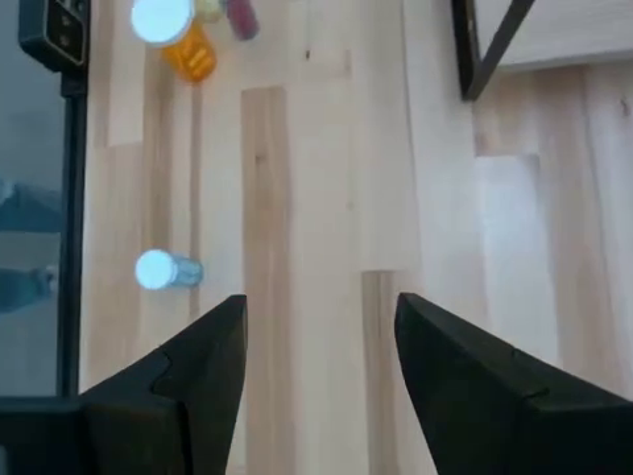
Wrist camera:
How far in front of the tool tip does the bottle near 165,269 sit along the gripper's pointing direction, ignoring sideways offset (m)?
0.157 m.
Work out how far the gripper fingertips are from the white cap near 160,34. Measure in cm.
26.5 cm.
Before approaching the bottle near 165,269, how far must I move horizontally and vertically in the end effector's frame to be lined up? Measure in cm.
Left 8.9 cm / down 6.2 cm.
